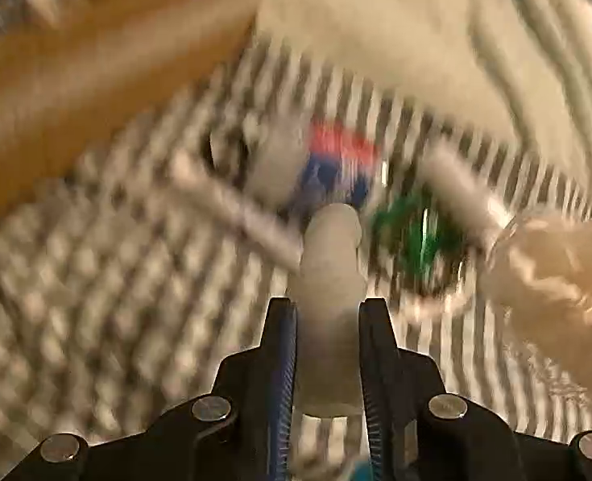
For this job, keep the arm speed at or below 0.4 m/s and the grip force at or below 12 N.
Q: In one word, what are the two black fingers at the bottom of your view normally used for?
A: Gripping
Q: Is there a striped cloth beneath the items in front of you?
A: Yes, there is.
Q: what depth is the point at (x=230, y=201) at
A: Roughly 32.7 centimetres.
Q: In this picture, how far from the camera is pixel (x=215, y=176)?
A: Depth: 33.9 centimetres.
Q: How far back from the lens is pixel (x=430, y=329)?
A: I'd estimate 34.3 centimetres.
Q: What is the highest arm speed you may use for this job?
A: The highest arm speed I may use is 0.4 m/s.
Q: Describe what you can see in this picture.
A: A blurry view shows black gripper fingers on either side of a pale, rounded object, with several small items scattered on a striped cloth.
